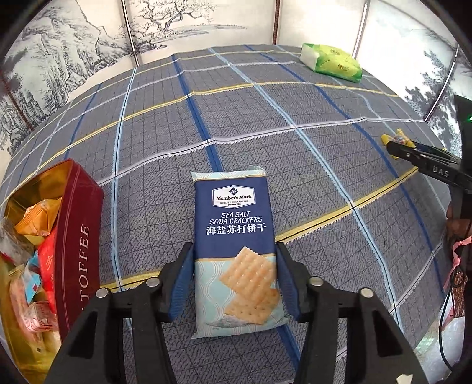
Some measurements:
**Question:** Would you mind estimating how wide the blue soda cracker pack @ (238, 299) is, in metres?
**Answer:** 0.050 m

